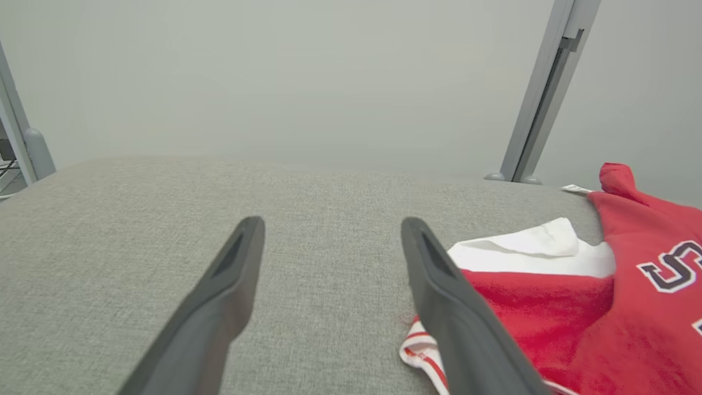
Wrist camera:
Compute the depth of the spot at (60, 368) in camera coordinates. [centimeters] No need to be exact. 18cm
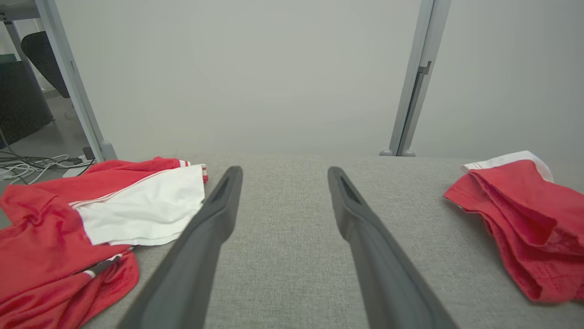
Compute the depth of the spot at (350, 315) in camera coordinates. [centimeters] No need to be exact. 17cm
